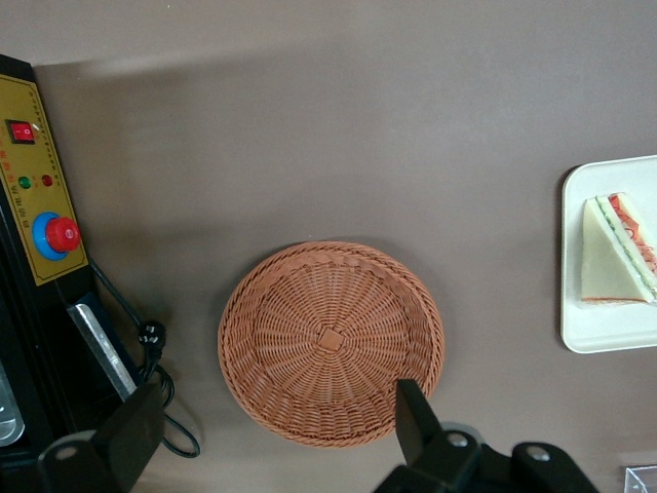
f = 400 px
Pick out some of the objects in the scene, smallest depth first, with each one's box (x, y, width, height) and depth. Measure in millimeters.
sandwich: [581, 193, 76, 111], 470 mm
white plate: [562, 156, 95, 197], 557 mm
round wicker basket: [219, 241, 226, 206], 558 mm

